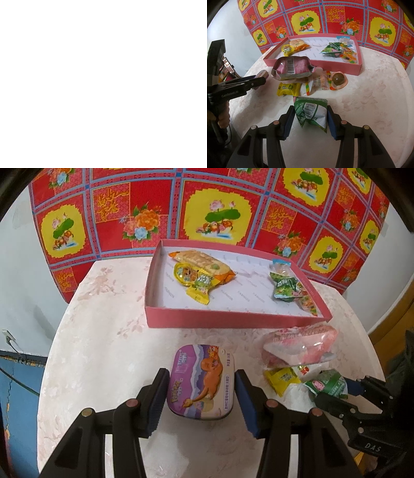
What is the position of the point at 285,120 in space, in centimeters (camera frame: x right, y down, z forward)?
(-2.8, 3.8, 8.0)

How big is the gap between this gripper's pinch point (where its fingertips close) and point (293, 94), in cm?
4.4

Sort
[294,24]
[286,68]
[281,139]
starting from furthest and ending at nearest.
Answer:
[294,24], [286,68], [281,139]

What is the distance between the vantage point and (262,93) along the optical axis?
0.177 metres

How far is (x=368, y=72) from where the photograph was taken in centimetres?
15.4

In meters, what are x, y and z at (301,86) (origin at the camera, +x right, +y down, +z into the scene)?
(-0.019, 0.000, 0.163)

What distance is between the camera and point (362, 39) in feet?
0.670

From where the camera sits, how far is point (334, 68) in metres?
0.161

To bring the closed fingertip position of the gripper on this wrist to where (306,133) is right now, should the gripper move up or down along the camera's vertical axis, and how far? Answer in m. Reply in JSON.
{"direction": "down", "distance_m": 0.040}

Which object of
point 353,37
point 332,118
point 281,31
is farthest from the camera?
point 281,31

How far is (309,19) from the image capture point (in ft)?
0.705

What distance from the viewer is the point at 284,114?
0.297ft

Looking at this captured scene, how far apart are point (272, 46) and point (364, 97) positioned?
472mm

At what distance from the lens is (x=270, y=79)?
0.659 ft

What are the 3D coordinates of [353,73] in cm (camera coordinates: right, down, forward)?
(9.4, -2.8, 15.6)

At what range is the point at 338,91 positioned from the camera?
14.4 centimetres

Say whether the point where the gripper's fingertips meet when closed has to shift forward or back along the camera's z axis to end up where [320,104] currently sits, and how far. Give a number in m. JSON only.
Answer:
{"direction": "back", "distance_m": 0.026}

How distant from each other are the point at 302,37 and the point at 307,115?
310 millimetres

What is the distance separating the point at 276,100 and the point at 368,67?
0.794 feet

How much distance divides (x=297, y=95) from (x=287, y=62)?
0.220 feet

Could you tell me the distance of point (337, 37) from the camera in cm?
22.1

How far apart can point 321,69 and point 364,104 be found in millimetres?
113

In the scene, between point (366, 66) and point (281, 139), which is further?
point (366, 66)

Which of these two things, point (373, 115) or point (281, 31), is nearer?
point (373, 115)

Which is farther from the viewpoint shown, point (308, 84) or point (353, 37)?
point (353, 37)

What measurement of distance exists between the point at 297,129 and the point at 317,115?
5.1cm

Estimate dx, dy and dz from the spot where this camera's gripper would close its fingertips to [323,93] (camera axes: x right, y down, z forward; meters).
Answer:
(0.023, -0.024, 0.019)
